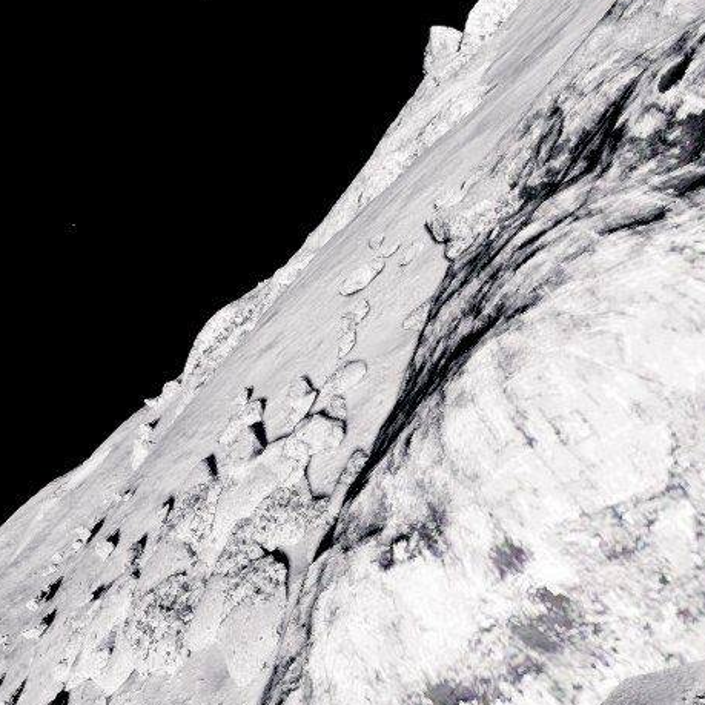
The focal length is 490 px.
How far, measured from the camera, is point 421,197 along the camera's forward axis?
1323 centimetres

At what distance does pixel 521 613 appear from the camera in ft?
12.9

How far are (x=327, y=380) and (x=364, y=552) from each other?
5.00m

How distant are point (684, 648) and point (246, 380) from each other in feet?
38.0

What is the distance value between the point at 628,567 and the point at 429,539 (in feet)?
4.95

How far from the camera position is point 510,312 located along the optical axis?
4.67 meters

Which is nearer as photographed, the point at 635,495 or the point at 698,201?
the point at 635,495

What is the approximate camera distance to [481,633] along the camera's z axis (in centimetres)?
396

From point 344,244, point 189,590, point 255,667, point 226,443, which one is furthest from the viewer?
point 344,244

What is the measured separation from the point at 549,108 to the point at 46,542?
8555 cm

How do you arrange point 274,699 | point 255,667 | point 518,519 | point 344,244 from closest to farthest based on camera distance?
point 518,519
point 274,699
point 255,667
point 344,244

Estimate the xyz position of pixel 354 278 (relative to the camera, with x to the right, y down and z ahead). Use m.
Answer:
(0.01, -1.71, 11.58)

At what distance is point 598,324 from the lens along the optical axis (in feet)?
12.5

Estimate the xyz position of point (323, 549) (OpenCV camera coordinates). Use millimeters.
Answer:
(-372, 2450, 6017)

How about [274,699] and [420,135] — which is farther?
[420,135]

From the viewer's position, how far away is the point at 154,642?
7.15m

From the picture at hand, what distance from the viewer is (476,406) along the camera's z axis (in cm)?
423

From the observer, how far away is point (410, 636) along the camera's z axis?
408 cm

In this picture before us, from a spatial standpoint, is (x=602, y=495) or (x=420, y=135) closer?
(x=602, y=495)

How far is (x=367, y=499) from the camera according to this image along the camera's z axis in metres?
5.38

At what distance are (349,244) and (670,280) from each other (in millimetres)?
12135

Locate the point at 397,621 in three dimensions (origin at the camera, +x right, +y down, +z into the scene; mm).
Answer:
(376, 2311, 4153)

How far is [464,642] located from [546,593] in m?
0.77
